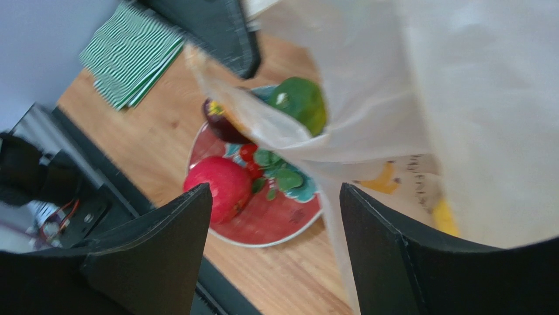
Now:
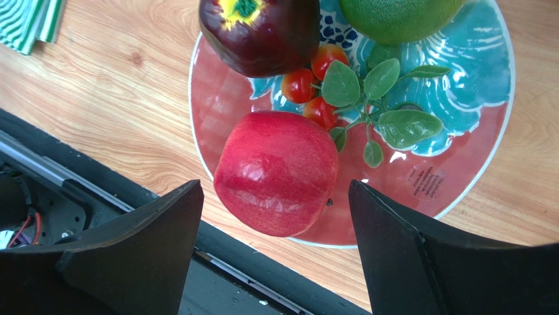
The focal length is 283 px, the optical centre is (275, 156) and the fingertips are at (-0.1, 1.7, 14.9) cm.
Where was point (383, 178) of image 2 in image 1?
[277, 211]
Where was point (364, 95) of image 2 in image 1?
[272, 160]
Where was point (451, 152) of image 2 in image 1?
[312, 202]
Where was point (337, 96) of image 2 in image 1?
[261, 160]
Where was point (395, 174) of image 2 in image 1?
[283, 210]
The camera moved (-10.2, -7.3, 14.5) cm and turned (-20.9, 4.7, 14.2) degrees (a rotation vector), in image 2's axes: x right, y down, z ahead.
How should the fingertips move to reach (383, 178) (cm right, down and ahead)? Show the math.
Same point in image 1: (277, 211)
Lens distortion: small
Corrected for the turn = (277, 211) rotated by (20.9, -4.7, -14.2) degrees = (254, 108)
Disparity in x = 254 - 383 = -129 px
Pixels from centre = 254 - 275 = -21 px
Depth = (focal length * move right - pixels from centre * move ahead) / disparity = (283 * (-10.2) - (-21) * 14.5) / (-129) = (-2886.6 - (-304.5)) / (-129) = -2582.1 / (-129) = 20.0 cm
Right of the camera = (x - centre x) * depth / focal length = (383 - 275) * 20.0 / 283 = 7.6 cm
Down from the camera = (y - centre y) * depth / focal length = (178 - 156) * 20.0 / 283 = 1.6 cm
From the fingertips = (right, down, depth) - fingertips = (7.6, 1.6, 20.0) - (-0.1, 1.7, 14.9) = (7.7, -0.1, 5.1) cm
Between the fingers? no
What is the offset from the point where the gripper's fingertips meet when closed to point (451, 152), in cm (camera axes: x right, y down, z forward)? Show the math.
Same point in image 1: (312, 202)
Lens distortion: small
Corrected for the turn = (312, 202) rotated by (20.9, -4.7, -14.2) degrees = (286, 91)
Disparity in x = 286 - 451 = -165 px
Pixels from centre = 286 - 275 = 11 px
Depth = (focal length * move right - pixels from centre * move ahead) / disparity = (283 * (-10.2) - 11 * 14.5) / (-165) = (-2886.6 - 159.5) / (-165) = -3046.1 / (-165) = 18.5 cm
Right of the camera = (x - centre x) * depth / focal length = (451 - 275) * 18.5 / 283 = 11.5 cm
Down from the camera = (y - centre y) * depth / focal length = (152 - 156) * 18.5 / 283 = -0.3 cm
From the fingertips = (right, down, depth) - fingertips = (11.5, -0.3, 18.5) - (-0.1, 1.7, 14.9) = (11.6, -2.0, 3.6) cm
Between the fingers? no
